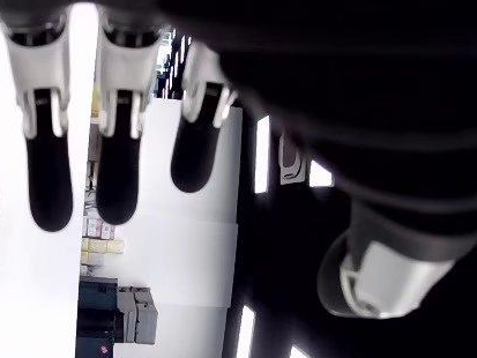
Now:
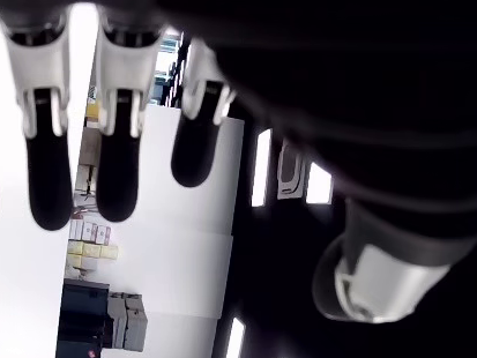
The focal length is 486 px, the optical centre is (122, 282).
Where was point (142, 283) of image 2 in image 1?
[150, 275]
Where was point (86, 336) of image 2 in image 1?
[98, 332]
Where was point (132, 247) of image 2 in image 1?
[137, 240]
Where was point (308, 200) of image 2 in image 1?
[311, 183]
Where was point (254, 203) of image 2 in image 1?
[257, 190]
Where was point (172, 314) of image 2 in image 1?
[182, 305]
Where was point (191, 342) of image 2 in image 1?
[202, 332]
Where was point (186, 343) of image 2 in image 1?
[197, 333]
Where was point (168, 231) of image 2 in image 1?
[173, 222]
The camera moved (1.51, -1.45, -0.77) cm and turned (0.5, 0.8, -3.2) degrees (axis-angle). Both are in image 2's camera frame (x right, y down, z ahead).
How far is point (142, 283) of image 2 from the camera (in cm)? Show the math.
Same point in image 1: (150, 275)
Lens distortion: small
With the camera's turn undone = (150, 275) rotated by (-0.5, -0.8, 3.2) degrees = (143, 281)
Parallax in y = 281 - 283 = -2 px, too small to triangulate
Depth ≈ 459.7 cm
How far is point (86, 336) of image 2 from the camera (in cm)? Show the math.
Same point in image 1: (98, 332)
Lens distortion: small
With the camera's turn undone = (98, 332) rotated by (-0.5, -0.8, 3.2) degrees = (88, 335)
Parallax in x = 88 - 86 = 2 px, too small to triangulate
Depth ≈ 368.6 cm
